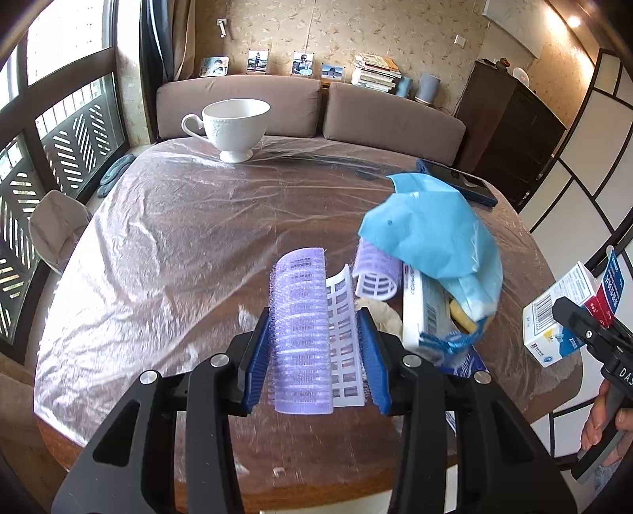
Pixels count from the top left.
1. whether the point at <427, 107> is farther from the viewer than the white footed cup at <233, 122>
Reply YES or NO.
YES
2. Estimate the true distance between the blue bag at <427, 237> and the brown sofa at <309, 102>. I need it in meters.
Roughly 1.248 m.
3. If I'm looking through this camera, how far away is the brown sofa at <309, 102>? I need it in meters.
Depth: 1.095 m.
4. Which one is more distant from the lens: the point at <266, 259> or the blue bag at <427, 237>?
The point at <266, 259> is further away.
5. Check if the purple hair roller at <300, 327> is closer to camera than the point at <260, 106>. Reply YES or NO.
YES
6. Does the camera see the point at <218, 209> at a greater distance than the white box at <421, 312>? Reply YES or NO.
YES
